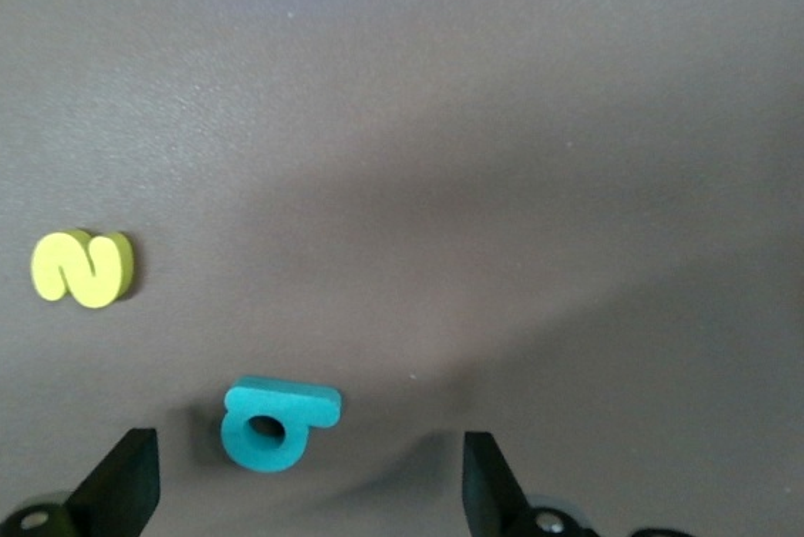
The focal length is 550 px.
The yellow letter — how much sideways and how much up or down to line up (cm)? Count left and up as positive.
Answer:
6.3, 5.6
